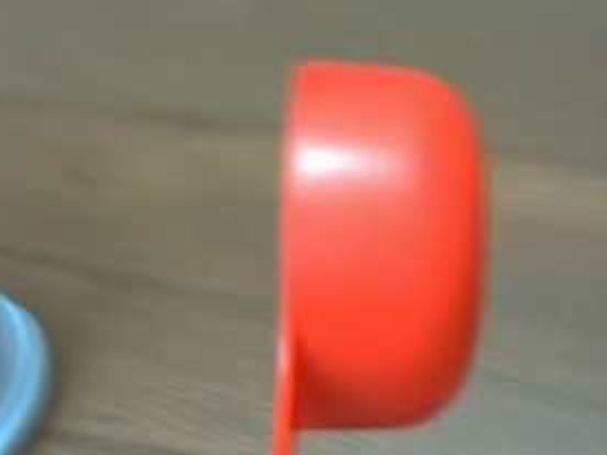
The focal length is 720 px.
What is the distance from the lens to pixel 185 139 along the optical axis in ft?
1.873

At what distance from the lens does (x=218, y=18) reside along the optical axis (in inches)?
19.76

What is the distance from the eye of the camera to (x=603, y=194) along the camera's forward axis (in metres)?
0.443

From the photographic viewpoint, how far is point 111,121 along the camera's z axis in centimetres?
61.1

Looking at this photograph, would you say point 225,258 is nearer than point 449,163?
No

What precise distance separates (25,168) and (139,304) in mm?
207

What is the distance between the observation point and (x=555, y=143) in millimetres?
454

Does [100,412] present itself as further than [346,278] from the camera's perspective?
Yes

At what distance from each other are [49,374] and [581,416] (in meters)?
0.290

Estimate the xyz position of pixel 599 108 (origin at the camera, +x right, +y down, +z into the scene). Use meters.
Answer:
(0.174, -0.069, 0.425)

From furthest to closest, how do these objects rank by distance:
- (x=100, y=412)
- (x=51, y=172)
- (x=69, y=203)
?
(x=51, y=172) > (x=69, y=203) > (x=100, y=412)

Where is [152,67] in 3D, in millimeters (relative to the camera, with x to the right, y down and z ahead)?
(-117, -124, 564)

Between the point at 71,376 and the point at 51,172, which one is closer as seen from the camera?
the point at 71,376

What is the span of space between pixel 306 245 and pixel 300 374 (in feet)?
0.059

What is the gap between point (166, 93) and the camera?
0.581m

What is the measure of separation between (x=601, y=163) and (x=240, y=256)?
235mm

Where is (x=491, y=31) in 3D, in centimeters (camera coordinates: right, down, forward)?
(10.8, -11.2, 42.2)

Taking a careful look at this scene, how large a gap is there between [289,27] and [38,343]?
0.257 meters

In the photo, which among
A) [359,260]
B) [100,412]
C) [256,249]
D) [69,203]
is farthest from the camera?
[69,203]

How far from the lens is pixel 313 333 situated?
0.095 metres

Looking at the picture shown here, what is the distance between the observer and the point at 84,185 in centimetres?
55.3

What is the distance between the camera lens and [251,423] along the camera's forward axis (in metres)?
0.372

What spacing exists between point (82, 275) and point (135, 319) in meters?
0.064
